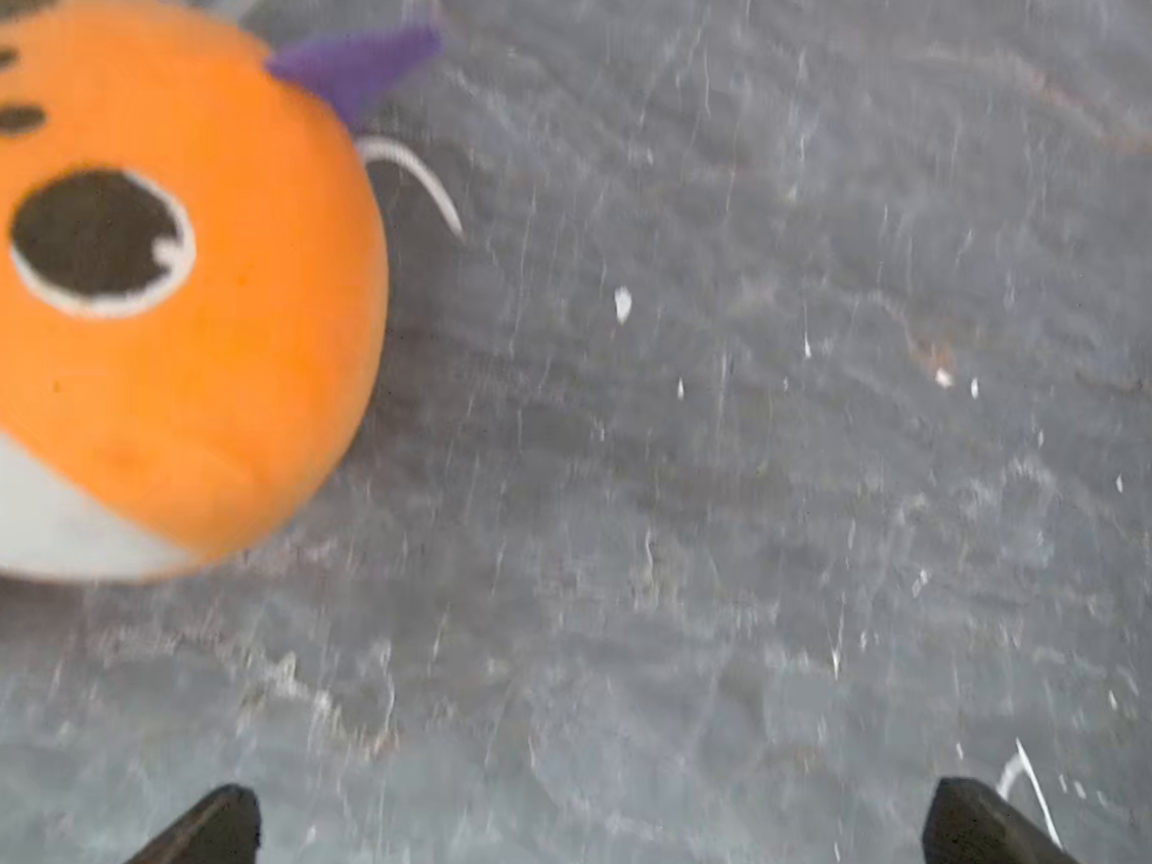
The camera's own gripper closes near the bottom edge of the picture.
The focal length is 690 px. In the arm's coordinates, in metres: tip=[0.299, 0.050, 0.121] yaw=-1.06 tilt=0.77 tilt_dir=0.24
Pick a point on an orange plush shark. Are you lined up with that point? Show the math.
Orange plush shark: pixel (41, 286)
Going straight down, the gripper lands at: (501, 740)
Gap right in the image: about -0.084 m
Gap up in the image: about 0.073 m
Image right, in the arm's axes = (cos(yaw), sin(yaw)) = (cos(-1.06), sin(-1.06)) = (0.489, -0.872)
Image up, in the arm's axes = (-sin(yaw), cos(yaw)) = (0.872, 0.489)
Move = gap right * image right + gap up * image up = -0.084 * (0.489, -0.872) + 0.073 * (0.872, 0.489) = (0.023, 0.109) m
New position = tip + move = (0.299, 0.050) + (0.023, 0.109) = (0.322, 0.159) m
Distance to move = sqrt(0.023^2 + 0.109^2) = 0.111 m
Lined up (within 0.02 m)? 0.111 >= 0.02, so no
